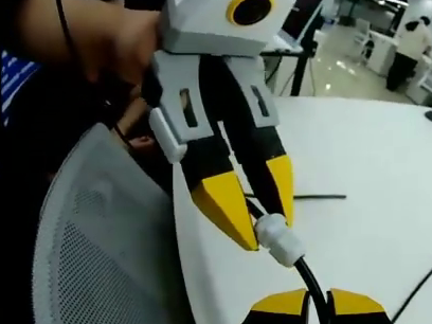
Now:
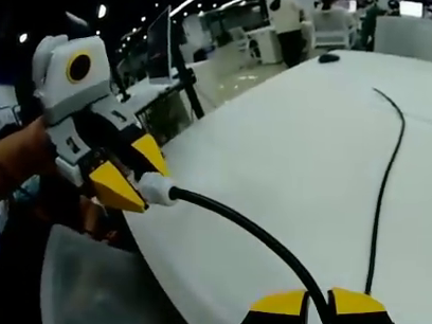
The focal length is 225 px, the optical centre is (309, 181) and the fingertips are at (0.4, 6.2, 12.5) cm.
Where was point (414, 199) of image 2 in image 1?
out of view
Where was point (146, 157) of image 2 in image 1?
[278, 190]
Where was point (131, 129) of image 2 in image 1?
[270, 133]
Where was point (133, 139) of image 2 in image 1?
[270, 152]
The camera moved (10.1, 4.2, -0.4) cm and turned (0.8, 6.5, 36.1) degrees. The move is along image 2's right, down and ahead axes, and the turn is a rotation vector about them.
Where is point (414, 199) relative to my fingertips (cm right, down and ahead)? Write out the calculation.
Same point in image 1: out of view, so can't triangulate
Estimated depth ≈ 30.9 cm
Right of the camera ≈ 15.6 cm
Down from the camera ≈ 2.6 cm
Offset = (right, down, depth) - fingertips = (15.6, 2.6, 30.9) - (0.4, 6.2, 12.5) = (15.2, -3.6, 18.4) cm
Between the fingers? no
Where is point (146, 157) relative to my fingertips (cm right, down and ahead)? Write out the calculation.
Same point in image 1: (278, 190)
Lens distortion: too large to triangulate
Estimated depth ≈ 13.6 cm
Right of the camera ≈ -12.3 cm
Down from the camera ≈ -1.9 cm
Offset = (right, down, depth) - fingertips = (-12.3, -1.9, 13.6) - (0.4, 6.2, 12.5) = (-12.7, -8.1, 1.1) cm
Between the fingers? no
